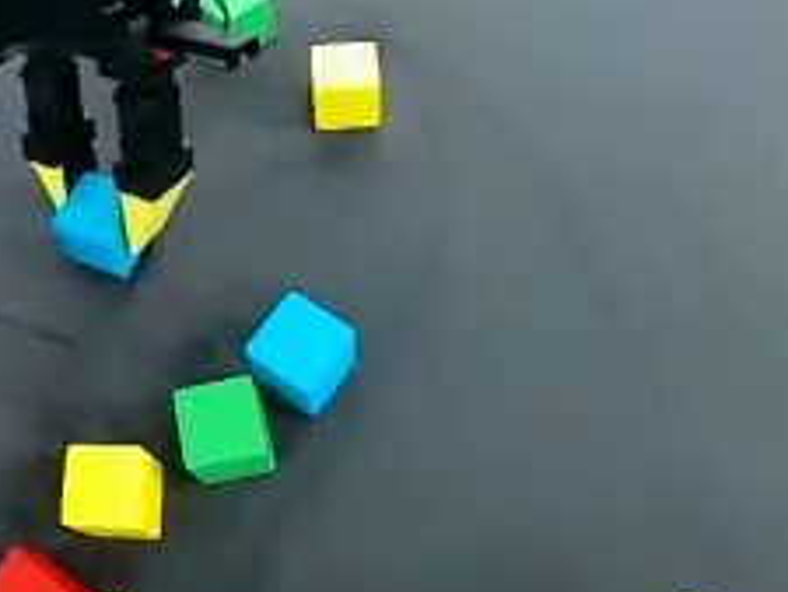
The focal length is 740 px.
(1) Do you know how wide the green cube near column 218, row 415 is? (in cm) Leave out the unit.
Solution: 3.3
